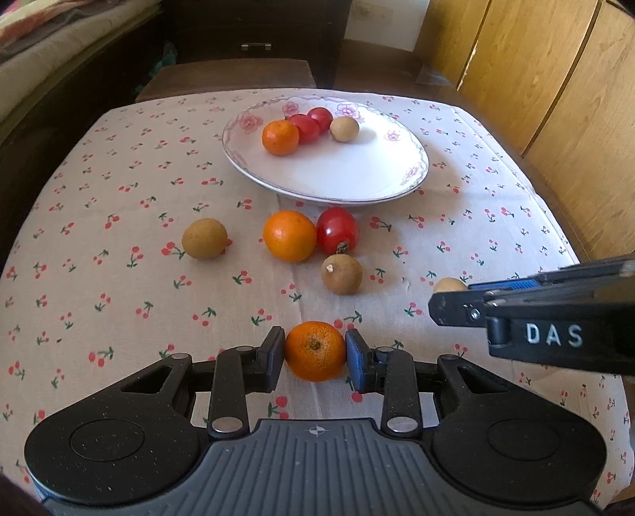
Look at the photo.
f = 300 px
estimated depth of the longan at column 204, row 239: 181 mm
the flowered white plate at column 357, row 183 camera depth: 254 mm
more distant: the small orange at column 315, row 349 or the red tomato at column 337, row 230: The red tomato
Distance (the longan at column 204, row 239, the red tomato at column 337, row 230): 87 mm
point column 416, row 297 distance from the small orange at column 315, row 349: 98 mm
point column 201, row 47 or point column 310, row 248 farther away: Point column 201, row 47
